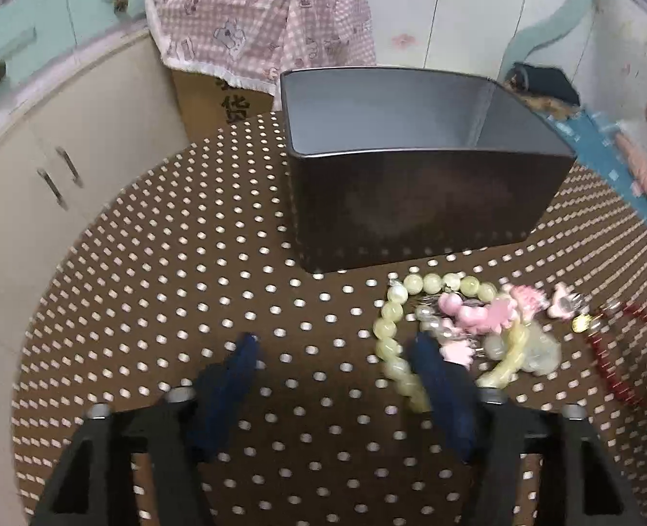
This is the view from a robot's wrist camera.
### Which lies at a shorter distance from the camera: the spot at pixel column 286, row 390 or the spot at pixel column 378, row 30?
The spot at pixel column 286, row 390

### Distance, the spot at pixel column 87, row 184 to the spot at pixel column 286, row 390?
77.2 cm

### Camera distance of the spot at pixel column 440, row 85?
15.9 cm

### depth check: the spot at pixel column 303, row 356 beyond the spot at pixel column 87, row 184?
No

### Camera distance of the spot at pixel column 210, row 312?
13.8 cm

